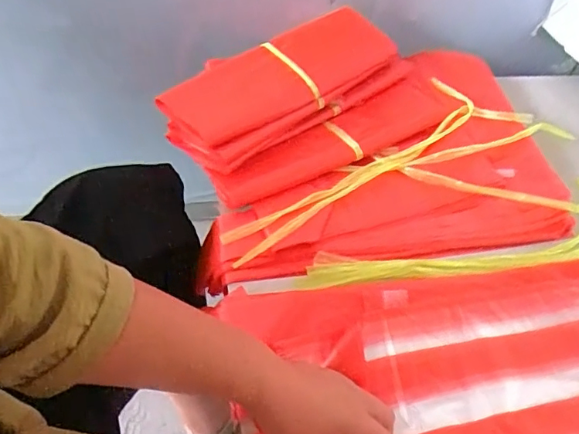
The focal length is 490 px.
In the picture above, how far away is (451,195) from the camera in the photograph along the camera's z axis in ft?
2.109

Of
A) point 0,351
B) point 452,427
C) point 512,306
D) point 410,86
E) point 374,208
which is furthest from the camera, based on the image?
point 410,86

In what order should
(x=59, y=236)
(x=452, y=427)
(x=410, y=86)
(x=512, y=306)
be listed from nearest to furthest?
(x=59, y=236)
(x=452, y=427)
(x=512, y=306)
(x=410, y=86)

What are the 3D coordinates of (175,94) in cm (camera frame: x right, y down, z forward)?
(-14.2, -15.3, 61.6)

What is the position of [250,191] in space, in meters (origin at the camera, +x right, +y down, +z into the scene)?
(-0.049, -0.031, 0.609)

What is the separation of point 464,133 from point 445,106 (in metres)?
0.066

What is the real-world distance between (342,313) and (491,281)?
0.605 feet

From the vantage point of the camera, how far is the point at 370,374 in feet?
1.592

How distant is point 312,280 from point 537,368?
0.252 metres

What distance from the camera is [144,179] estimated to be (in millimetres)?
621

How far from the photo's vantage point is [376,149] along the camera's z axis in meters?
0.685

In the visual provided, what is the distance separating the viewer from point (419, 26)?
35.24 inches

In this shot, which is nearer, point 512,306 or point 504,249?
point 512,306

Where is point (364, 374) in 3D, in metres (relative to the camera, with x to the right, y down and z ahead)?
(0.075, 0.157, 0.484)

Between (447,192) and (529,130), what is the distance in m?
0.171

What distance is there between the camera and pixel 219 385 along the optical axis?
0.381 meters

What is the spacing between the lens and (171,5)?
2.860 ft

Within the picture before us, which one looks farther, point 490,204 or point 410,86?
point 410,86

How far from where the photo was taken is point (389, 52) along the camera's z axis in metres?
0.765

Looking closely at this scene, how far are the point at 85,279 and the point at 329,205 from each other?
0.333 metres

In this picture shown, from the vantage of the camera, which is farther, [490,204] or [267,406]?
[490,204]

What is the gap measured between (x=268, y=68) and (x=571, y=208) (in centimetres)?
42.8

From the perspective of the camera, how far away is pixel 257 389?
1.272 ft
